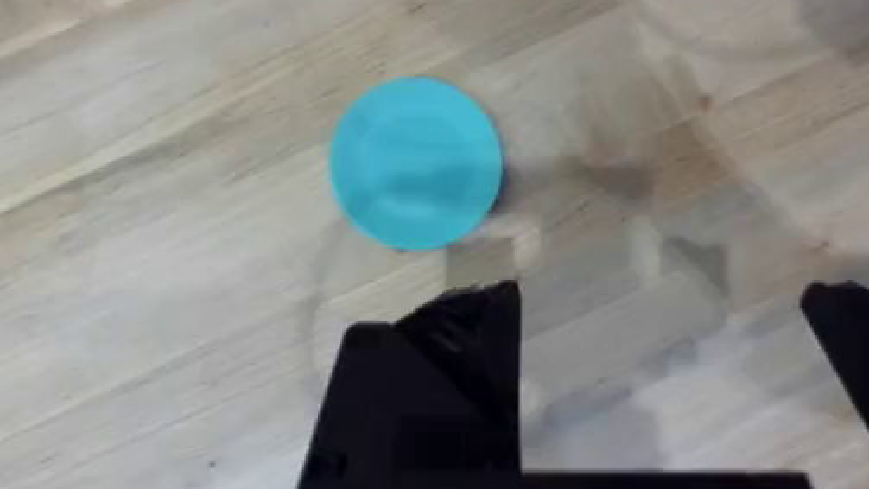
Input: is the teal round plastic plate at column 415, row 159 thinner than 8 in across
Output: Yes
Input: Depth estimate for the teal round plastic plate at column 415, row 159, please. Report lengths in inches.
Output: 16.6 in
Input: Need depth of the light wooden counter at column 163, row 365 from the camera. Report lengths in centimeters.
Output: 42.4 cm
